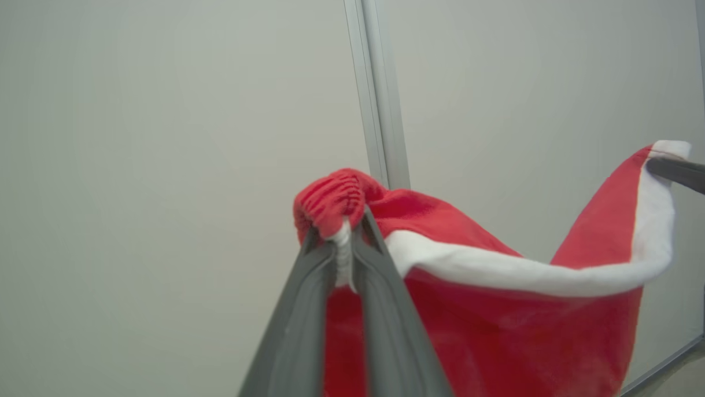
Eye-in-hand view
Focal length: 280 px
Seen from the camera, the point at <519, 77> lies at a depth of 51.0 centimeters.
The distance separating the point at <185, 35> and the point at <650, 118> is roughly 95.4 centimeters.
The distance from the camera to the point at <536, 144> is 53.1 centimeters.
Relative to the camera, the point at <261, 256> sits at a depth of 37.1 centimeters.
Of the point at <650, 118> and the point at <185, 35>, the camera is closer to the point at <185, 35>.
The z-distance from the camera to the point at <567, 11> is 54.8 centimeters.
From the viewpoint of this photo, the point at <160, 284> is 33.4 centimeters away.
